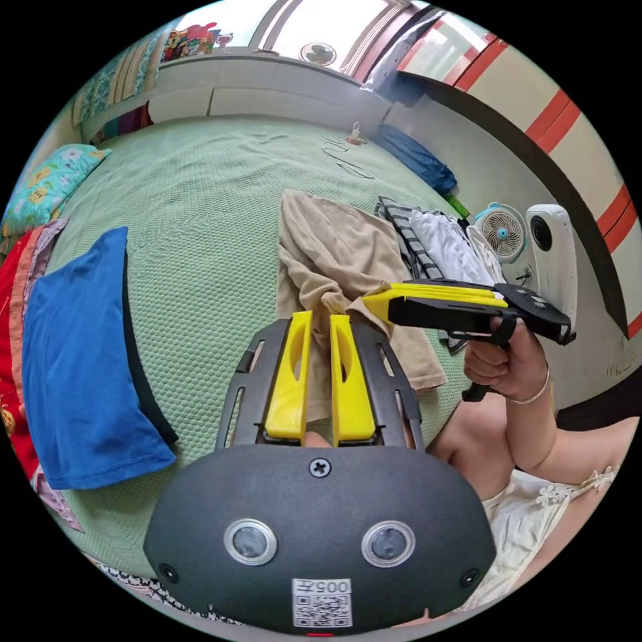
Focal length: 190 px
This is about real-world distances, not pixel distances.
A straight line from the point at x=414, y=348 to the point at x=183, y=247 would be 426 millimetres long.
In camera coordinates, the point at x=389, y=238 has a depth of 409 millimetres.
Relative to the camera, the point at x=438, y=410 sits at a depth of 312 millimetres.
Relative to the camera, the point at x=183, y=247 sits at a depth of 240 millimetres.
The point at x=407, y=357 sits 294 millimetres from the camera.
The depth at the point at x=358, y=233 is 368 millimetres.
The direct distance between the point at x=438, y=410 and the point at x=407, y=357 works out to 148 millimetres.
